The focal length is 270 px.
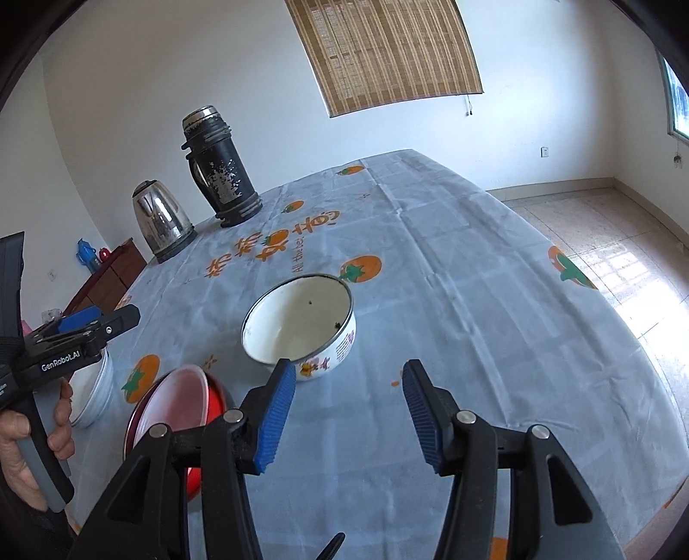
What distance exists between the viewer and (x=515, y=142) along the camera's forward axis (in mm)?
1567

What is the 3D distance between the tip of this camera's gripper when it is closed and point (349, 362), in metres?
0.103

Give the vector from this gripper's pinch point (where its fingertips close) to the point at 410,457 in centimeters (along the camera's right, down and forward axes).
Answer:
(4.2, 7.4, 2.4)

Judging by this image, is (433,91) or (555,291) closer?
(555,291)

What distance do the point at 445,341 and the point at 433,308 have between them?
4.1cm

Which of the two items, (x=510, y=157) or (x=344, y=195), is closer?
(x=344, y=195)

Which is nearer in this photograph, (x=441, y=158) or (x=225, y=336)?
(x=225, y=336)

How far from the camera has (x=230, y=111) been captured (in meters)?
1.398

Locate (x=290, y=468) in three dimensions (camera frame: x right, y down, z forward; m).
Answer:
(-0.043, 0.131, 0.168)

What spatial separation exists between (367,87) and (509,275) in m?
1.819

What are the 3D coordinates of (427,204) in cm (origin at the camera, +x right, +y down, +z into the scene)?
(13.3, -15.3, 40.8)

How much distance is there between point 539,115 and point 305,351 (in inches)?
99.95

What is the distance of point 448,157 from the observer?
5.584 ft

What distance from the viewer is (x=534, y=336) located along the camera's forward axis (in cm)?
18.7

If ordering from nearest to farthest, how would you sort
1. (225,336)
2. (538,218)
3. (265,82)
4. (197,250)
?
1. (225,336)
2. (197,250)
3. (265,82)
4. (538,218)

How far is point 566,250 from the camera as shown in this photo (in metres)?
1.300

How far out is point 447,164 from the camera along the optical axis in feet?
5.714

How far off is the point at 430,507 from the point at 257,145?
2.035 m

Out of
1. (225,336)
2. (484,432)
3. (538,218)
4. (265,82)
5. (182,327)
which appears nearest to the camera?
(484,432)

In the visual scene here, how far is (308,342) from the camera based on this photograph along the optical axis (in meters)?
0.262

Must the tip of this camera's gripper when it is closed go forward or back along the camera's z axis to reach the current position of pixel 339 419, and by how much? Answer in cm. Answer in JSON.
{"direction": "forward", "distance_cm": 6.1}

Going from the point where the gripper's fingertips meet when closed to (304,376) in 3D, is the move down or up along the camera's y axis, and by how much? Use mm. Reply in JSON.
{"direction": "down", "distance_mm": 28}

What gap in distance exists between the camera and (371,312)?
0.879 feet

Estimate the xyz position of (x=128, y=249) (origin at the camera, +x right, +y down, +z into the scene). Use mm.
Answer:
(-2115, -458, 1877)

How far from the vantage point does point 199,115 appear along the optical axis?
0.449 m

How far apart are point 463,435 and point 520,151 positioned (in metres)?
2.435

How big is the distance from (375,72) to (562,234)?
1.742m
